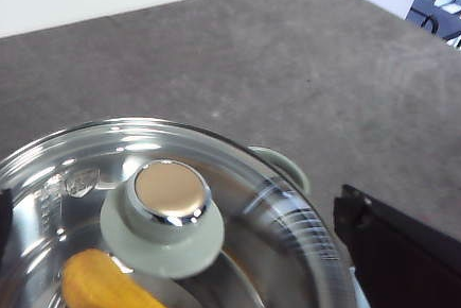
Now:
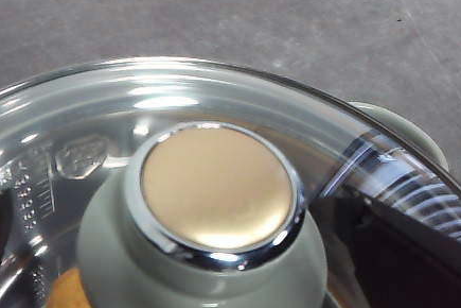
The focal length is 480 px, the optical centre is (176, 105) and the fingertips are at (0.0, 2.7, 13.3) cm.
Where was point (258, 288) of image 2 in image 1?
[187, 237]
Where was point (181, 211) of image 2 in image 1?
[154, 201]
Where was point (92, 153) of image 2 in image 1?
[88, 180]
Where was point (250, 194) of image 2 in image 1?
[185, 194]
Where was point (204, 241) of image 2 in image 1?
[164, 213]
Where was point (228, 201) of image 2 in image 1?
[175, 197]
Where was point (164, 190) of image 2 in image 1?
[146, 192]
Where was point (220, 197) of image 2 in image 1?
[171, 195]
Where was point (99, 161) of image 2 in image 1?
[92, 185]
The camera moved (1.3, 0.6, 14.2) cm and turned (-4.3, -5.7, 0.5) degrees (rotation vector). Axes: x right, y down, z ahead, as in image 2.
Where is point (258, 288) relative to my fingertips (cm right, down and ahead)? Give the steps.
Same point in image 1: (187, 237)
Lens distortion: small
Without the rotation = (187, 237) rotated by (4.3, 5.7, -0.5) degrees = (235, 199)
Disparity in y = 199 - 288 = -89 px
Pixels from centre = 199 - 105 = 94 px
Depth = (focal length * move down - pixels from centre * move ahead) / disparity = (480 * 0.6 - 94 * 14.2) / (-89) = (288 - 1334.8) / (-89) = -1046.8 / (-89) = 11.8 cm
Right of the camera = (x - centre x) * depth / focal length = (258 - 176) * 11.8 / 480 = 2.0 cm
Down from the camera = (y - centre y) * depth / focal length = (288 - 105) * 11.8 / 480 = 4.5 cm
From the fingertips = (right, down, depth) - fingertips = (2.0, 4.5, 11.8) - (0.0, 2.7, 13.3) = (2.0, 1.8, -1.5) cm
Between the fingers? maybe
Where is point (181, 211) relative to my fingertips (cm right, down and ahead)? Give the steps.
Same point in image 1: (154, 201)
Lens distortion: small
Without the rotation = (154, 201) rotated by (4.3, 5.7, -0.5) degrees = (202, 164)
Disparity in y = 164 - 211 = -47 px
Pixels from centre = 164 - 105 = 59 px
Depth = (focal length * move down - pixels from centre * move ahead) / disparity = (480 * 0.6 - 59 * 14.2) / (-47) = (288 - 837.8) / (-47) = -549.8 / (-47) = 11.7 cm
Right of the camera = (x - centre x) * depth / focal length = (181 - 176) * 11.7 / 480 = 0.1 cm
Down from the camera = (y - centre y) * depth / focal length = (211 - 105) * 11.7 / 480 = 2.6 cm
From the fingertips = (right, down, depth) - fingertips = (0.1, 2.6, 11.7) - (0.0, 2.7, 13.3) = (0.1, -0.1, -1.6) cm
Between the fingers? yes
